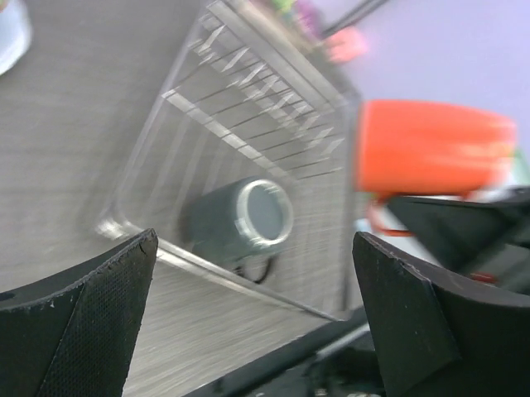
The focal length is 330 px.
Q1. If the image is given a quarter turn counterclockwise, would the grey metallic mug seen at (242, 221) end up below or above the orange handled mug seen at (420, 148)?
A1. below

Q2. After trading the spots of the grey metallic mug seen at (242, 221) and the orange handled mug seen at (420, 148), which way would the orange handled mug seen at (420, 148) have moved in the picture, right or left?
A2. left

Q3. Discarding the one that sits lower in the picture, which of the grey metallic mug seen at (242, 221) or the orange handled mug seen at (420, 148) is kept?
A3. the orange handled mug

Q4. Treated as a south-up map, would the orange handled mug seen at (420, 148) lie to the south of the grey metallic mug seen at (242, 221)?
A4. yes

